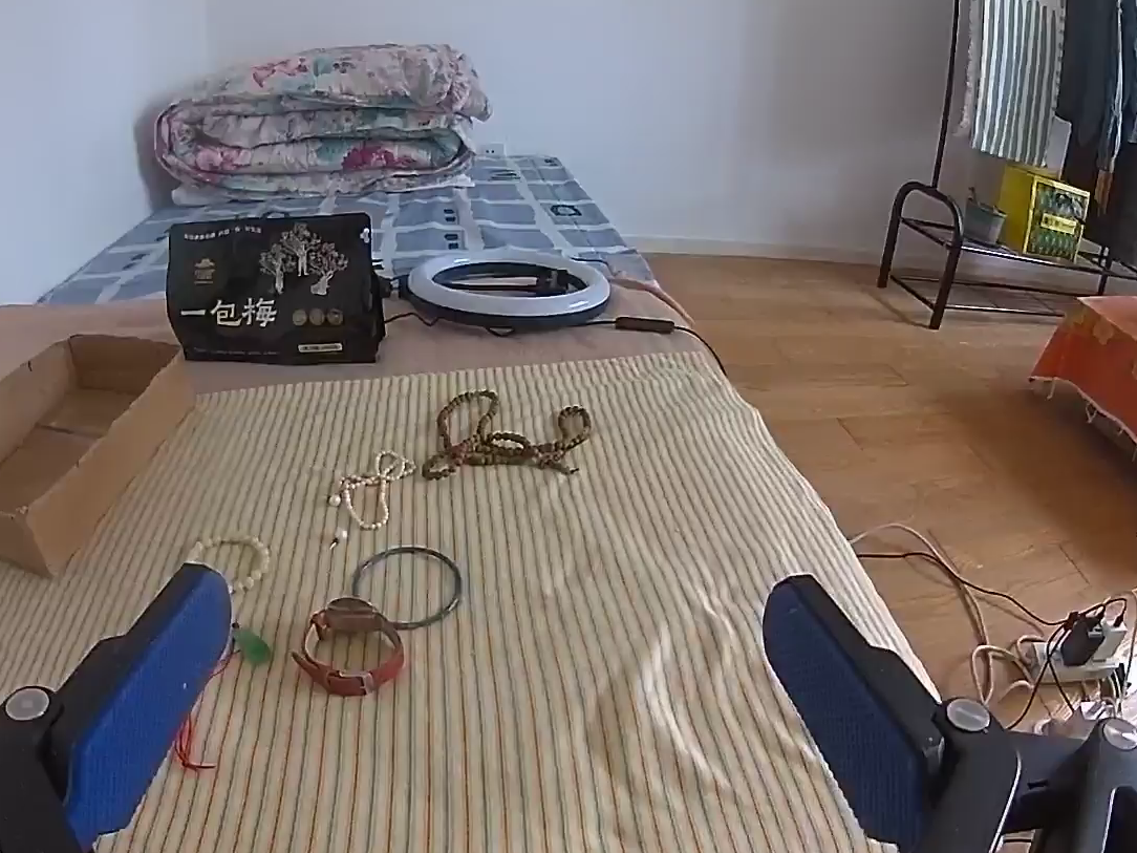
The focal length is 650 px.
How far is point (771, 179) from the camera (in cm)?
190.4
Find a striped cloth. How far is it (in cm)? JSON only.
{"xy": [486, 746], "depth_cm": 30.4}
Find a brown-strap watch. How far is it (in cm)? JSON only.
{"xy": [349, 646], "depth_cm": 36.1}
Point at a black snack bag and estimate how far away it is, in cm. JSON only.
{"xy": [275, 289], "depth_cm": 64.9}
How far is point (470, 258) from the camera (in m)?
0.896
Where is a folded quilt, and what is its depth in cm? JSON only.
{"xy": [318, 115], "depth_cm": 128.4}
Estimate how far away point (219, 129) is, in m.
1.253
